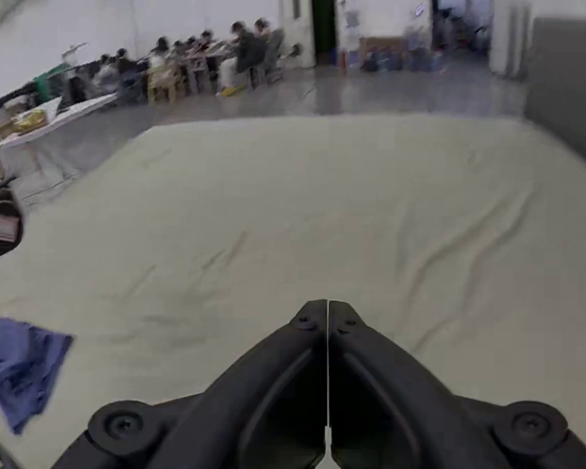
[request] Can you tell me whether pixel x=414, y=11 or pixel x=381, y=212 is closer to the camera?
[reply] pixel x=381, y=212
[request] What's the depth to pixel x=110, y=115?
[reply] ~194.0 in
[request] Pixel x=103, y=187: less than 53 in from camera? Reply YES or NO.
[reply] YES
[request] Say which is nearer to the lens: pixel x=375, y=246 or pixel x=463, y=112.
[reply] pixel x=375, y=246
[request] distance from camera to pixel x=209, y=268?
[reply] ~21.7 in
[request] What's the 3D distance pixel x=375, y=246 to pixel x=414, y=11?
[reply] ~278.8 in
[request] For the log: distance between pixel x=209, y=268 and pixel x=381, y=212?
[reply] ~14.9 in
